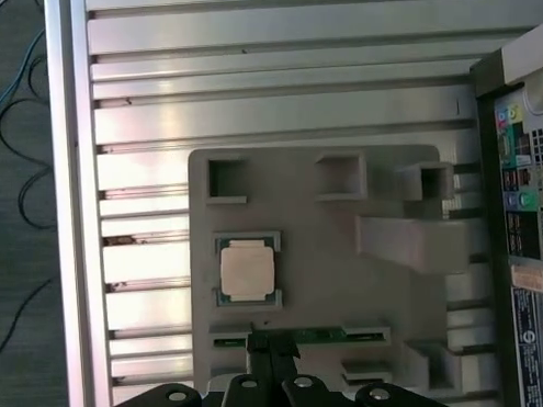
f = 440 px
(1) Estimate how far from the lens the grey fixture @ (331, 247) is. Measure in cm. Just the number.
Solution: 37.6
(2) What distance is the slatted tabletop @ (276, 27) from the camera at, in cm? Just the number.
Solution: 38.0
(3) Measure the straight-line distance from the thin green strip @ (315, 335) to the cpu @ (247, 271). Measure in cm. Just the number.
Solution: 7.7
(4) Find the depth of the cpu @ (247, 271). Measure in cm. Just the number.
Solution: 35.5
